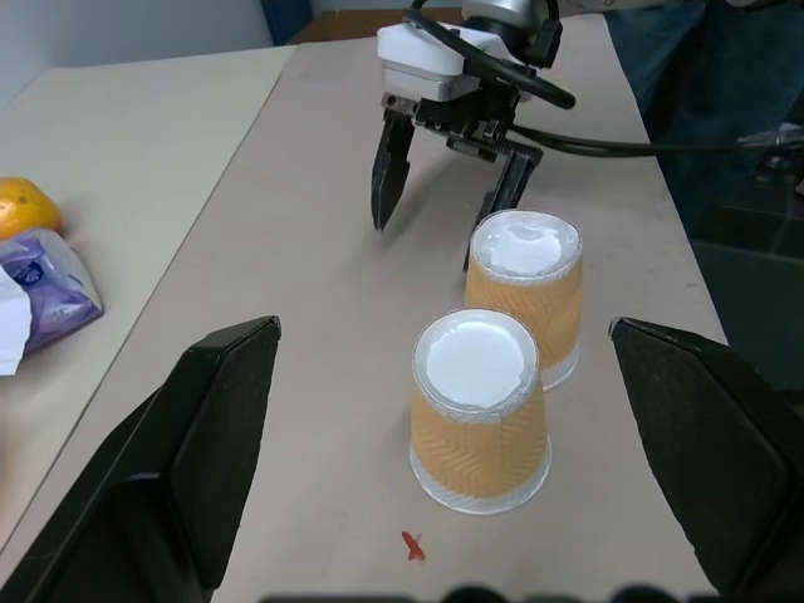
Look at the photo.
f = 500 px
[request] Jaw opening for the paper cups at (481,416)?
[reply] 5.8 cm
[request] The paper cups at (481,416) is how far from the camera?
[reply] 18.7 cm
